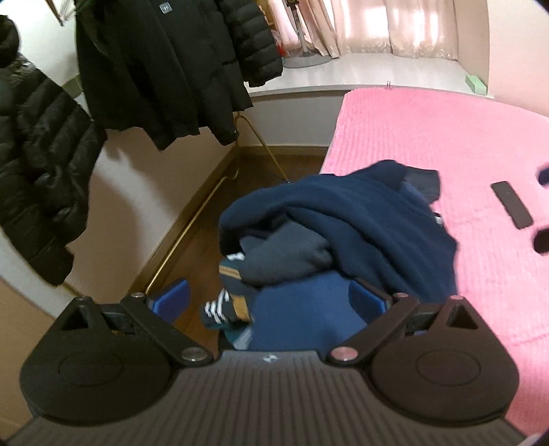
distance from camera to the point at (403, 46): 135.5 cm
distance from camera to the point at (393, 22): 126.4 cm
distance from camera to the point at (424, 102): 90.6 cm
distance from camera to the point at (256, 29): 60.4 cm
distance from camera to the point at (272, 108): 159.2 cm
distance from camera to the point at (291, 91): 138.9 cm
